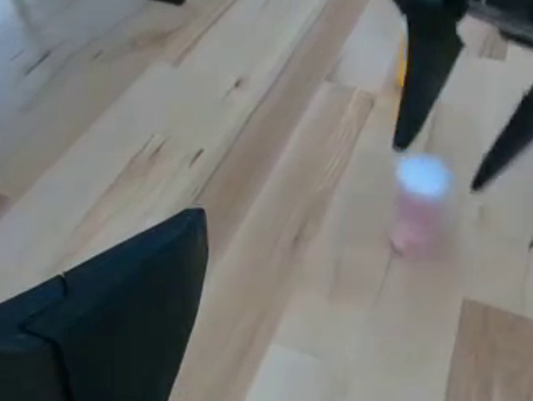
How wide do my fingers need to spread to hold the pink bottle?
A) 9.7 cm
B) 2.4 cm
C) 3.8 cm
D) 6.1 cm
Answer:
B
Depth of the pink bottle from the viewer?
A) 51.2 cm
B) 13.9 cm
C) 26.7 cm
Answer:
C
